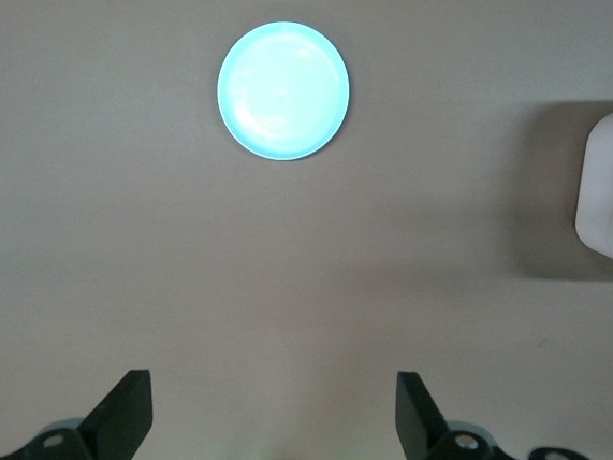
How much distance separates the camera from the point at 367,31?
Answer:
Maybe 58.3 cm.
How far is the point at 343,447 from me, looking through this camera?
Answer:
69.7 cm or so.
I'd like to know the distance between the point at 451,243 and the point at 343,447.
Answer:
Somewhere around 38.8 cm.
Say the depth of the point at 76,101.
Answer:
That's 61.7 cm.
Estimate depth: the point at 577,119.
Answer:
I'd say 59.0 cm.
